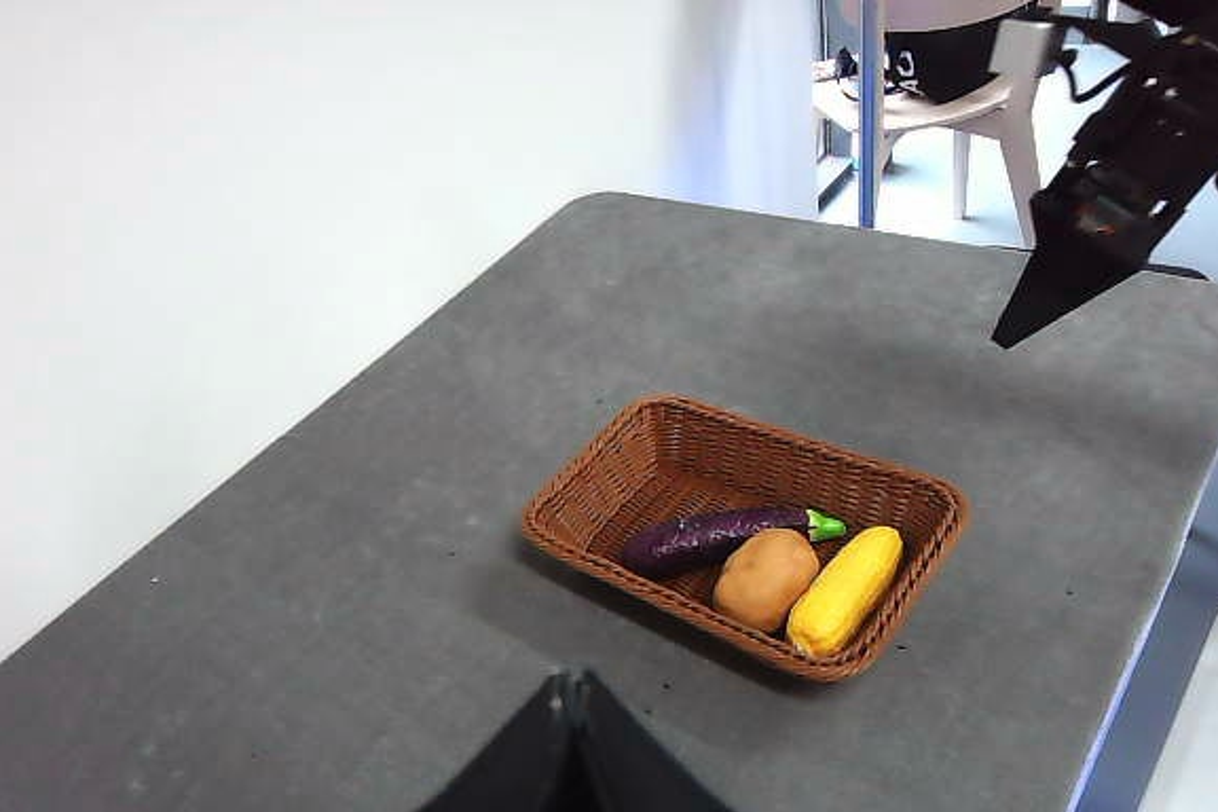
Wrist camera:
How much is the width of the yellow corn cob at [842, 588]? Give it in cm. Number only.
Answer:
4.3
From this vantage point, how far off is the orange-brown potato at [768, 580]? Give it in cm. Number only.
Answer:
66.0
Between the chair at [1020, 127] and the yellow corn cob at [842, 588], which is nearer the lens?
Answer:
yellow corn cob
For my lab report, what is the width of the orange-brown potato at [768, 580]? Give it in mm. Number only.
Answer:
54
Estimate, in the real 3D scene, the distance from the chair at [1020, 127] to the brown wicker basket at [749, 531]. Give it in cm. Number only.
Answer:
144.5
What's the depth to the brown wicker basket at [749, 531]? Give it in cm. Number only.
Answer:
70.8
